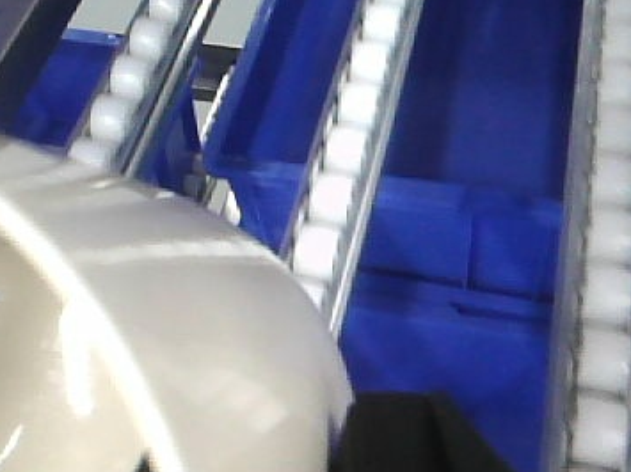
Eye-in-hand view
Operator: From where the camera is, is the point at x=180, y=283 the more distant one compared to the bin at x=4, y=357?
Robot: no
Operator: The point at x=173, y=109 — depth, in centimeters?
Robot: The camera is 59.2 cm from the point at x=173, y=109.
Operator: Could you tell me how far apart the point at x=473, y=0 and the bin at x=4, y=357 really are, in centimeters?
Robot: Roughly 98.3 cm in a straight line.
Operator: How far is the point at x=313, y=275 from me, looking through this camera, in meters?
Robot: It's about 0.464 m away.
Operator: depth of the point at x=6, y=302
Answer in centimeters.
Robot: 16.3 cm or so.
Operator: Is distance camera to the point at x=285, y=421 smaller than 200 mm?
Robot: yes
